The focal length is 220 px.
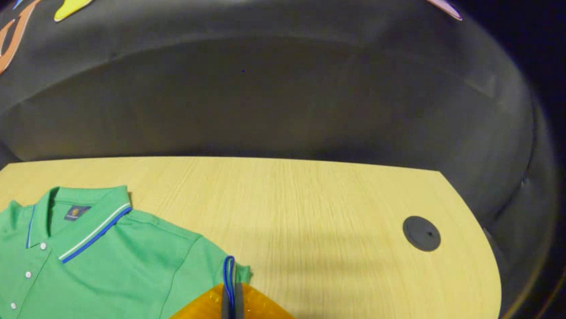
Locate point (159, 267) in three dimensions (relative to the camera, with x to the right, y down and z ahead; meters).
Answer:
(-0.097, 0.098, 0.131)

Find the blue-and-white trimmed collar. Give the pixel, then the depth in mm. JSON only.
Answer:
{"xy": [88, 229], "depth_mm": 140}

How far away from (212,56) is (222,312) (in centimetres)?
27.1

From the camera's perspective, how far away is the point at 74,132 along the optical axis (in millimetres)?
243

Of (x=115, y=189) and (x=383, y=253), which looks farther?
(x=115, y=189)

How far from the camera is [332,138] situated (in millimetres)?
292

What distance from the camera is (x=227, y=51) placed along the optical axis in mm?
216

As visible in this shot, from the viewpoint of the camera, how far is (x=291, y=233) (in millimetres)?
168

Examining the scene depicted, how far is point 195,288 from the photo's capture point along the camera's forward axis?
12.2 cm

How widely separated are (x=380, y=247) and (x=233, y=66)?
10.16 inches

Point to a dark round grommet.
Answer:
(421, 234)

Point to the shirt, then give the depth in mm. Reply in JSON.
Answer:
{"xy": [67, 283], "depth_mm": 84}

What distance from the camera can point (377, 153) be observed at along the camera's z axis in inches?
12.09

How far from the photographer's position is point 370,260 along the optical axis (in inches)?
5.78

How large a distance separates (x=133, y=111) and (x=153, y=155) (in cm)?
8.9

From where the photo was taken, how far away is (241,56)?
22.1 centimetres

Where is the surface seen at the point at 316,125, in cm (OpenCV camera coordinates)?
(4.6, -5.1, 28.0)

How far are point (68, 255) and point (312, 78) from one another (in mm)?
349

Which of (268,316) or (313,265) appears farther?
(313,265)

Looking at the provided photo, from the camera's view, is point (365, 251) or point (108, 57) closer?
point (365, 251)
